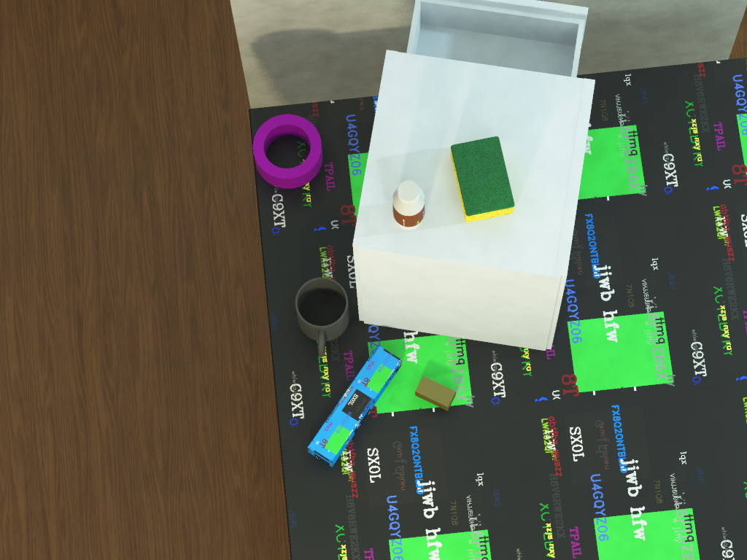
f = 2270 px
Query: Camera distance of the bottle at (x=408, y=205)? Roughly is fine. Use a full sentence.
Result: In camera coordinates, the bottle at (x=408, y=205) has a depth of 3.2 m.
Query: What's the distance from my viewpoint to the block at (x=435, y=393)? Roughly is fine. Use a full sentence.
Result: From where the picture was taken, the block at (x=435, y=393) is about 3.6 m away.
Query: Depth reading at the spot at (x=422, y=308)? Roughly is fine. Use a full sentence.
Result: The distance between the camera and the spot at (x=422, y=308) comes out to 3.5 m.
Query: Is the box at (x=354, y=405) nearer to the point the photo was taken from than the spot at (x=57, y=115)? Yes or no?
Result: Yes.
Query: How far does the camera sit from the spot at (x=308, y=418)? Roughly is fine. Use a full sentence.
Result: In this image, the depth of the spot at (x=308, y=418) is roughly 3.6 m.
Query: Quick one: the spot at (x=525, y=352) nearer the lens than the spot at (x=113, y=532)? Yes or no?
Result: Yes.
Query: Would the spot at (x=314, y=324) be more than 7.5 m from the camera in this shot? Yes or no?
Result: No.
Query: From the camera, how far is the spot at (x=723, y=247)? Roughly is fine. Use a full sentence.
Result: From the viewpoint of this photo, the spot at (x=723, y=247) is 3.7 m away.
